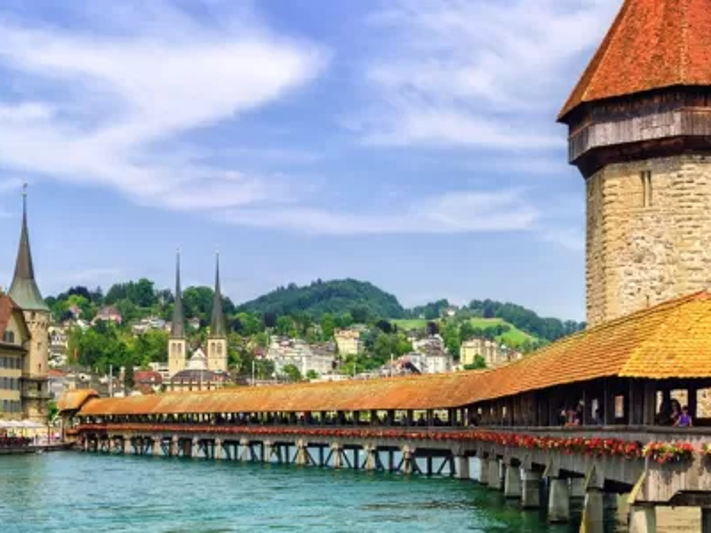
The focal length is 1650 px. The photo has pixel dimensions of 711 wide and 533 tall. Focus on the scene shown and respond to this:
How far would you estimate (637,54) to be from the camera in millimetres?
50865

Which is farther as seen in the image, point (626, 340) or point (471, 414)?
point (471, 414)

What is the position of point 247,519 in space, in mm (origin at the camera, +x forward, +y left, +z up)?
(47587, 3081, -7266)

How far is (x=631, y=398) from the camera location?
2943 cm

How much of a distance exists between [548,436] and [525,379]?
3910 mm

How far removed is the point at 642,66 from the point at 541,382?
54.5ft

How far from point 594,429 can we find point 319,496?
26.7 m

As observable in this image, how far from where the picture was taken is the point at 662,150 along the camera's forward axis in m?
49.0

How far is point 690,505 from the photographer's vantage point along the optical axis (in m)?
27.1

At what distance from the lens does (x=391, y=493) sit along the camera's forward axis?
5843 cm

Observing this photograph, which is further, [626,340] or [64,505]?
[64,505]

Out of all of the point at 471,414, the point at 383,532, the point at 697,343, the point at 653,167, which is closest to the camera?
the point at 697,343

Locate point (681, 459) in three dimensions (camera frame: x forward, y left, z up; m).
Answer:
(26.55, -5.27, -3.12)

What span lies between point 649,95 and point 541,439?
568 inches

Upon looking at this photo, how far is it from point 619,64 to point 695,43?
99.3 inches

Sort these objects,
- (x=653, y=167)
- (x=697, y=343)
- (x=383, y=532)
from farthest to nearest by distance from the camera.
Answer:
(x=653, y=167), (x=383, y=532), (x=697, y=343)

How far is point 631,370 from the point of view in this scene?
2677cm

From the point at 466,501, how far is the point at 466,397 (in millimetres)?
11927

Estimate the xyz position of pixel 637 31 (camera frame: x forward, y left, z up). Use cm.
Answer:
(5195, -890, 744)

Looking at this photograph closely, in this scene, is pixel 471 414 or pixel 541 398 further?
pixel 471 414

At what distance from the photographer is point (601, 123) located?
50.8 m

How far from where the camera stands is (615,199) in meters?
50.4

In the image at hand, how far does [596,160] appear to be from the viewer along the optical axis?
51.3 metres
